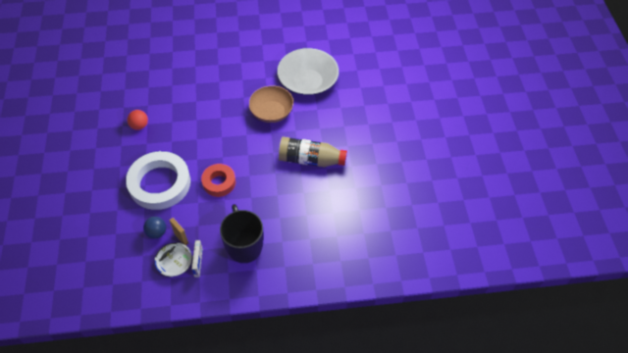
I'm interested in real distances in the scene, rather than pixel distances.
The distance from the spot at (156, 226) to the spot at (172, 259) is 0.063 meters.
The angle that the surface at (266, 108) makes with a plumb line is 88 degrees.
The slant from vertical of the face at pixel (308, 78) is 90 degrees.
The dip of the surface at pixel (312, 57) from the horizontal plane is 44 degrees.
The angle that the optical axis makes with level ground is 57 degrees.
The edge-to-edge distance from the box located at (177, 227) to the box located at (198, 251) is 0.020 meters.
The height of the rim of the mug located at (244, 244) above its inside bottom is 0.068 meters.
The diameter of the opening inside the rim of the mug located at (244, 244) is 0.069 meters.
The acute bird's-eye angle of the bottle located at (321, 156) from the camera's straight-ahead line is 81 degrees.
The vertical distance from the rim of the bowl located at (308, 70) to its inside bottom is 0.030 meters.
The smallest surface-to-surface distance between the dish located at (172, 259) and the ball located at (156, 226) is 0.019 meters.
